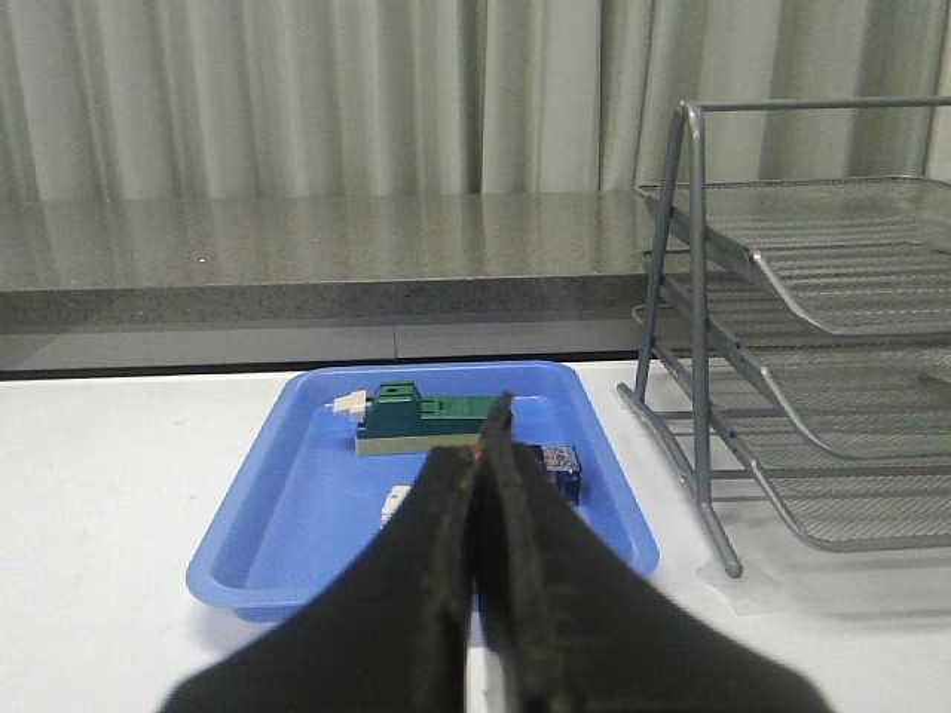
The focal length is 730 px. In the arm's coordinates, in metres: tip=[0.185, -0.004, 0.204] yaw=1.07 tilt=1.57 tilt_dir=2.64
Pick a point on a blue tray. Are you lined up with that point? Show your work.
Blue tray: at (268, 522)
Where the gripper would land if lowered straight down: below the picture
Offset right in the picture ≈ -0.115 m
Offset up in the picture ≈ 0.300 m
Picture right, in the arm's axes = (cos(yaw), sin(yaw)) = (cos(1.07), sin(1.07)) = (0.480, 0.877)
Picture up, in the arm's axes = (-sin(yaw), cos(yaw)) = (-0.877, 0.480)
Move = offset right × picture right + offset up × picture up = -0.115 × (0.480, 0.877) + 0.300 × (-0.877, 0.480) = (-0.318, 0.043) m
New position = tip + move = (0.185, -0.004) + (-0.318, 0.043) = (-0.133, 0.039) m
Length of the move = √((-0.318)² + 0.043²) = 0.321 m
Lined up (within 0.02 m)? 0.321 ≥ 0.02, so no
